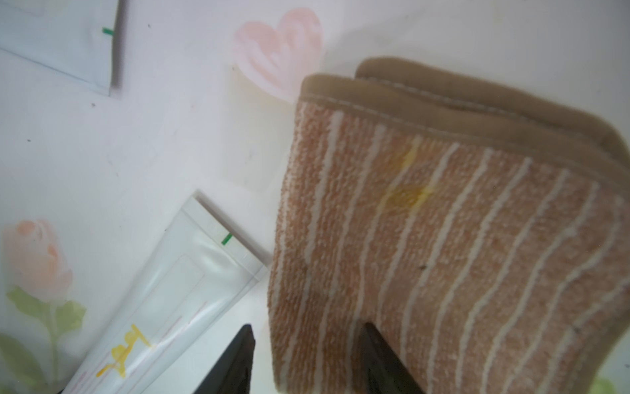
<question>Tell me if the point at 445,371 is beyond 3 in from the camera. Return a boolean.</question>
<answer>True</answer>
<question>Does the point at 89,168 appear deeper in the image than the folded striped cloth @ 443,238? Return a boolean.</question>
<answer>True</answer>
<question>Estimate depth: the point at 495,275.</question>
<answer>About 0.093 m.</answer>
